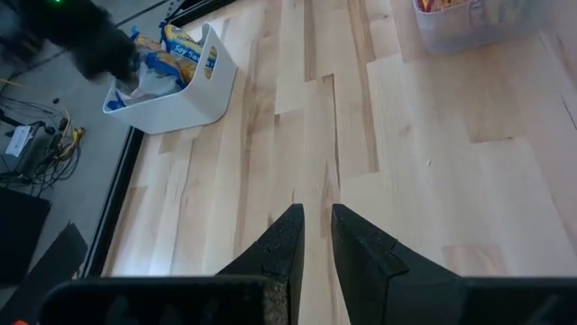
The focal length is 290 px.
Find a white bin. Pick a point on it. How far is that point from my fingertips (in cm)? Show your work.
Where the fingertips would meet: pixel (318, 216), depth ≈ 11.0 cm
White bin: pixel (193, 107), depth ≈ 40.9 cm
Ahead = object depth - fingertip depth = 40.9 - 11.0 = 29.9 cm
Right of the fingertips ≈ -14.7 cm
Down from the fingertips ≈ -10.0 cm
Total distance = √(ahead² + right² + down²) = √(29.9² + (-14.7)² + (-10.0)²) = 34.8 cm
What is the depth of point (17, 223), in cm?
200.2
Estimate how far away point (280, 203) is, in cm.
34.1
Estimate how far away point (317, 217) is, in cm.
31.4
